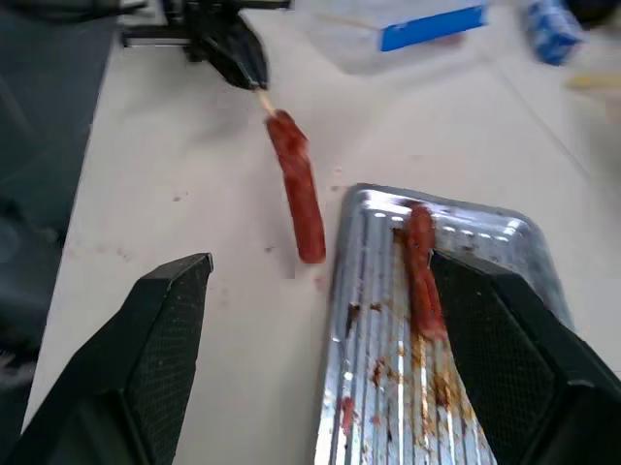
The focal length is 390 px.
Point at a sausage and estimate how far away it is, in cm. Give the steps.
Location: (289, 142)
Opposite edges: (280, 109), (319, 262)
Size in pixels = √((319 − 280)² + (262 − 109)²) = 158 px
Physical size ≈ 9.7 cm
Distance from the camera = focal length × physical size ÷ size in pixels = 390 × 9.7 ÷ 158 = 23.9 cm
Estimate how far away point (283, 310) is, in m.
0.229
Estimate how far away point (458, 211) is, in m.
0.285
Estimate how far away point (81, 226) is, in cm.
24.3
